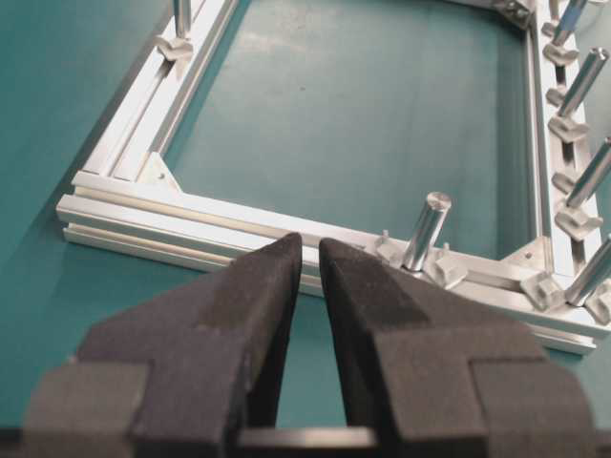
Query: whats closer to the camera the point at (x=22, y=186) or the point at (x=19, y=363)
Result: point at (x=19, y=363)
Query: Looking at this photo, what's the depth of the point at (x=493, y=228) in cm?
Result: 38.6
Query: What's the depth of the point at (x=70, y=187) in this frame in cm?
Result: 37.5
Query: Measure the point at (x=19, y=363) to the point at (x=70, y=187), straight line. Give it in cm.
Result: 11.7
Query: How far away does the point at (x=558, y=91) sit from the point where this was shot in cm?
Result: 42.2
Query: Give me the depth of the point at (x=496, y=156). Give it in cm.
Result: 42.7
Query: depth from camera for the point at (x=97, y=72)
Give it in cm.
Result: 44.2
